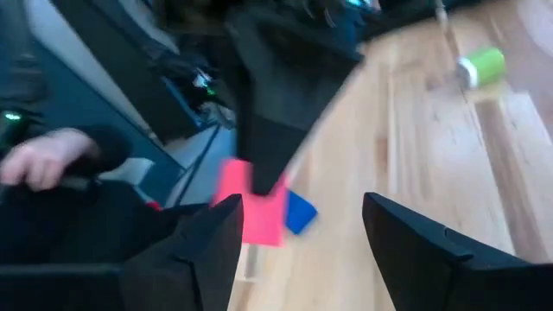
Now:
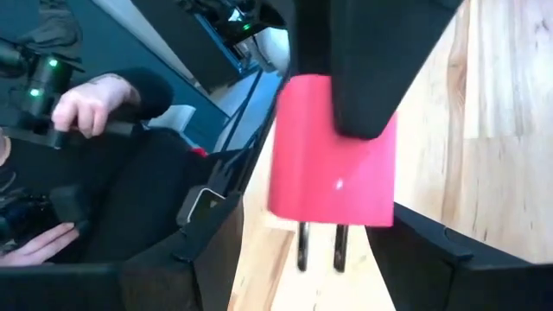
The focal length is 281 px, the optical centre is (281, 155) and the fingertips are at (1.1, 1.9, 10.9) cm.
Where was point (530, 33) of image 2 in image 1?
[428, 122]
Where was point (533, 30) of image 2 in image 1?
[430, 120]
